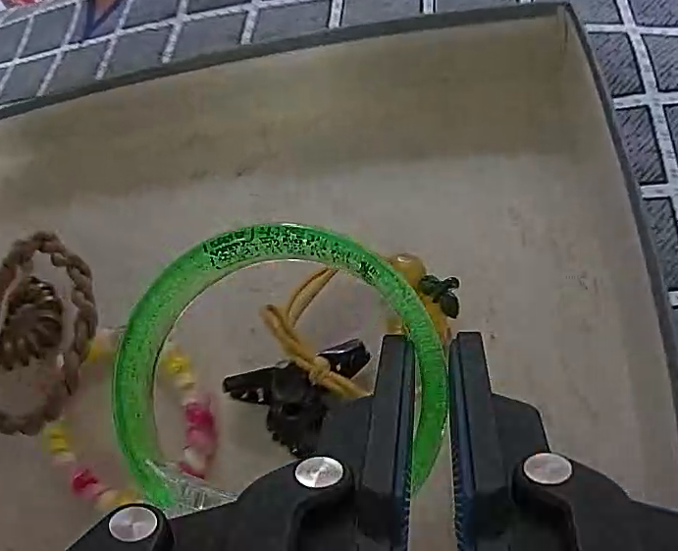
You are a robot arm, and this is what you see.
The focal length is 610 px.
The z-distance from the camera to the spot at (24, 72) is 31 centimeters.
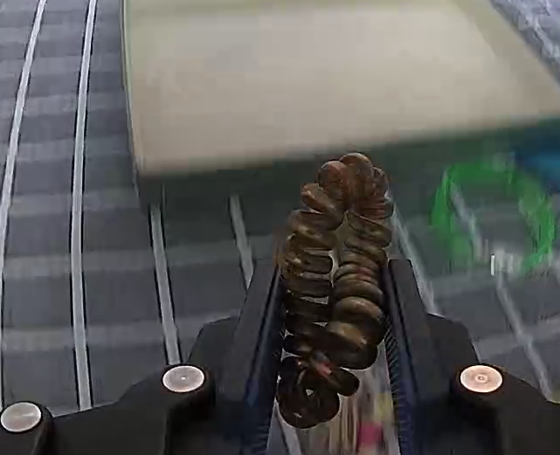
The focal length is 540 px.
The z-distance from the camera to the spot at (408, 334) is 9 centimeters.
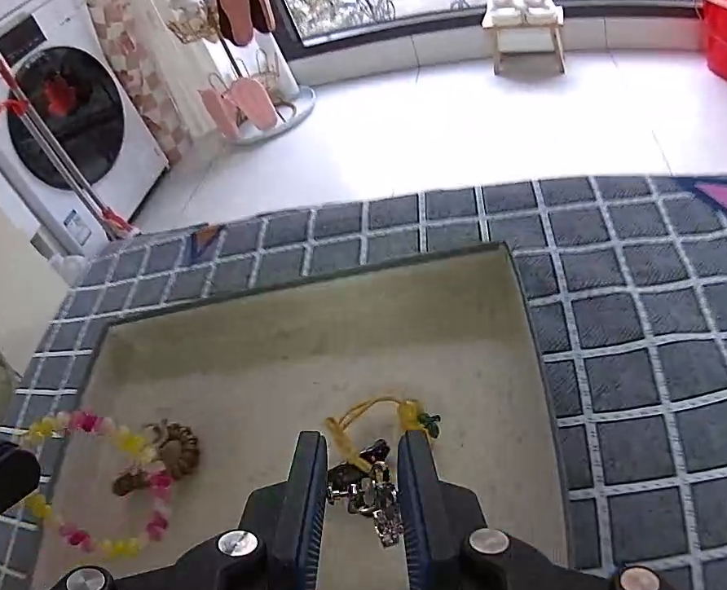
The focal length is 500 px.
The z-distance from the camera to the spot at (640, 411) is 22 centimeters.
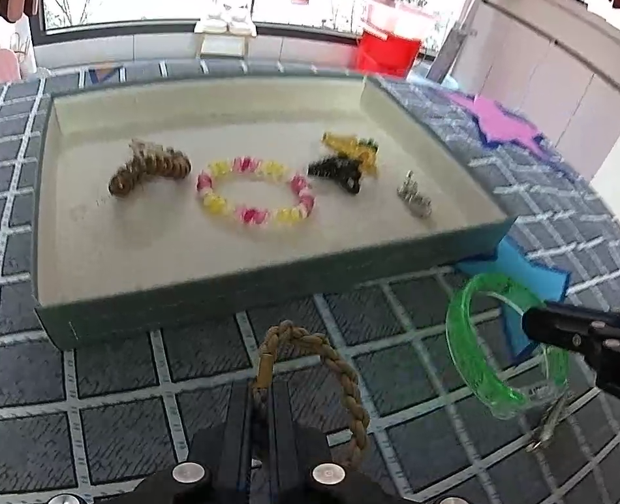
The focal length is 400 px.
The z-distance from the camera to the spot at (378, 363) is 19 centimeters.
